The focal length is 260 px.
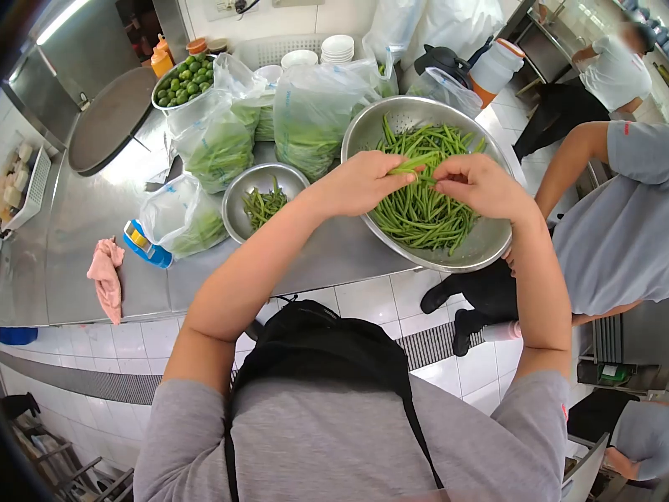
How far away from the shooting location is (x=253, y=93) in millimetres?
357

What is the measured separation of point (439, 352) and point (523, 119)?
2436 mm

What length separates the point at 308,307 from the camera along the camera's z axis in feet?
1.617

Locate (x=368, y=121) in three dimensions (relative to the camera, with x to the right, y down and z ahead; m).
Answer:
(0.053, -0.218, 0.394)

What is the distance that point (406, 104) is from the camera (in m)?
0.408

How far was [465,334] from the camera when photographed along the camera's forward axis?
129.4cm

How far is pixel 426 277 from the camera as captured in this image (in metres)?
1.373

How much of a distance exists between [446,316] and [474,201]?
1307mm

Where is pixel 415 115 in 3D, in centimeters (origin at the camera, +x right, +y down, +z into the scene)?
(15.5, -26.9, 44.1)

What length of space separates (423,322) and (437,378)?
38.2 centimetres

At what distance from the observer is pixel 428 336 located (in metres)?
1.406

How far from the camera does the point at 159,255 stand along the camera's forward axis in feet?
1.276

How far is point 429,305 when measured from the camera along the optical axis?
1.359 m

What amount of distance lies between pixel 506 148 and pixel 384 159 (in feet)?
1.949

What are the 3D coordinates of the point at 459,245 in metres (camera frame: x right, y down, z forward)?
(0.227, -0.010, 0.429)

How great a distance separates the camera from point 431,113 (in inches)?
17.22

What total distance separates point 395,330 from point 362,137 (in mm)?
1156

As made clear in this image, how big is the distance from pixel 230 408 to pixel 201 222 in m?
0.283
